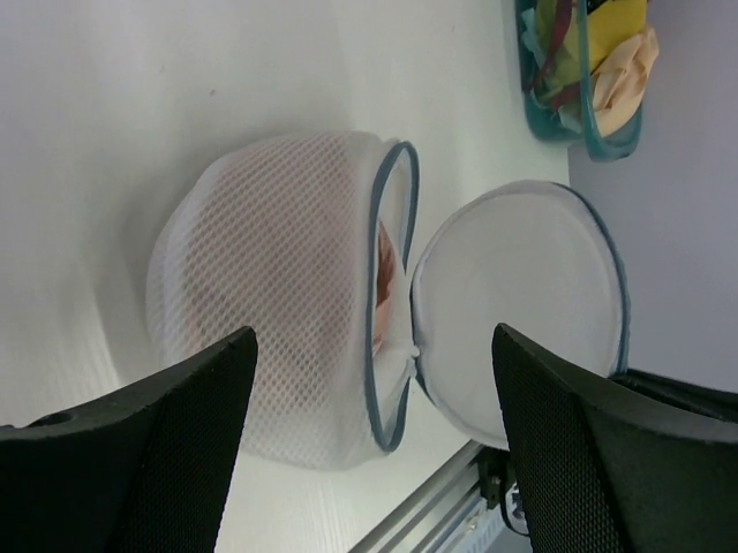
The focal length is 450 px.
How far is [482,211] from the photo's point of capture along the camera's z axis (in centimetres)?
24.7

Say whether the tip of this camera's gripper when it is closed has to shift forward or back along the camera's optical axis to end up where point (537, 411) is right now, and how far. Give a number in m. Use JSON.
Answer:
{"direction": "back", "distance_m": 0.043}

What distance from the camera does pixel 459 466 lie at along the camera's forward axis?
1.533 feet

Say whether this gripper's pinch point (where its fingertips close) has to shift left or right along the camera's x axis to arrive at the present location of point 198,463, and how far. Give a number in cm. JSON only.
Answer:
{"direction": "left", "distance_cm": 3.8}

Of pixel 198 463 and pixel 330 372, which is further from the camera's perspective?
pixel 330 372

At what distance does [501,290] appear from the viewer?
25.1cm

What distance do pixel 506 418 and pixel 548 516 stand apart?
34 mm

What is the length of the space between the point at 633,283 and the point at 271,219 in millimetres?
692

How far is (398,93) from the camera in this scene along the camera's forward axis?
38.3cm

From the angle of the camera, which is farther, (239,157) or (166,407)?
(239,157)

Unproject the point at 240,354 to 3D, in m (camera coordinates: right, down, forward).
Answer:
(-0.039, 0.022, 0.130)

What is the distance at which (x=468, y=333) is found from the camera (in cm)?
25.7

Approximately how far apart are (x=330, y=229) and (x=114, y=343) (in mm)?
126

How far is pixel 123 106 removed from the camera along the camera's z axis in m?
0.227

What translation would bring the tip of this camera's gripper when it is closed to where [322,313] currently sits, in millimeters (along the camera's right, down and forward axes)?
(-23, -2, 57)

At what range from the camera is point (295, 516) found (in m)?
0.313

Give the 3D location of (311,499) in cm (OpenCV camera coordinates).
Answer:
(-4.6, 15.9, 32.3)

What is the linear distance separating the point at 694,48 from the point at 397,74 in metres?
0.486

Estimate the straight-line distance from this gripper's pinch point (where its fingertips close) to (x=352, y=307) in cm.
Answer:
5.7

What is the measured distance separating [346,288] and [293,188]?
0.171ft

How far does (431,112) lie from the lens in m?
0.418

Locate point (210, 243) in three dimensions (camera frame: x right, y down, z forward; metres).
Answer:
(-0.074, -0.016, 0.203)

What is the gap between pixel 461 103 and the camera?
456mm

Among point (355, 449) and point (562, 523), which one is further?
point (355, 449)

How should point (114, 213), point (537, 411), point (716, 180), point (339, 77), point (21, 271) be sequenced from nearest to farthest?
point (537, 411)
point (21, 271)
point (114, 213)
point (339, 77)
point (716, 180)

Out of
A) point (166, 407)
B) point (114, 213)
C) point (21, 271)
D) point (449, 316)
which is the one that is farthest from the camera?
point (449, 316)

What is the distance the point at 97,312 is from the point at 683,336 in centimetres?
77.8
